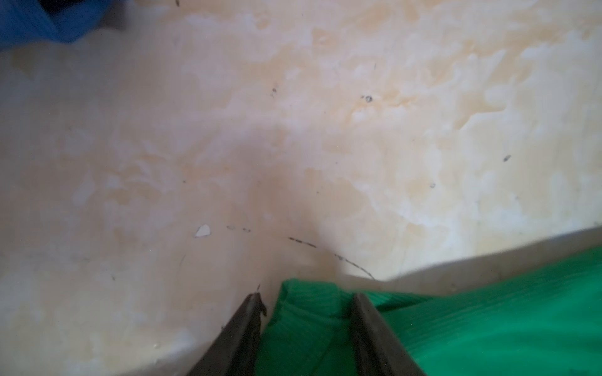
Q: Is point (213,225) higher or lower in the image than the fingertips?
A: Point (213,225) is higher in the image.
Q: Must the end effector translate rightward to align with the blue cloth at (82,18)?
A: No.
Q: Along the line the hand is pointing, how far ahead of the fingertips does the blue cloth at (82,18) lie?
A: It's 4.0 centimeters.
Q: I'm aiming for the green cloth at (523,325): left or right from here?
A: From what I can see, right.
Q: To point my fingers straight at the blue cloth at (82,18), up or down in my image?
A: Nudge it up.
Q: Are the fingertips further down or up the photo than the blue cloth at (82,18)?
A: The fingertips are further down in the photo.
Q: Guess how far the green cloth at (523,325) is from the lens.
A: Somewhere near 9.7 centimeters.
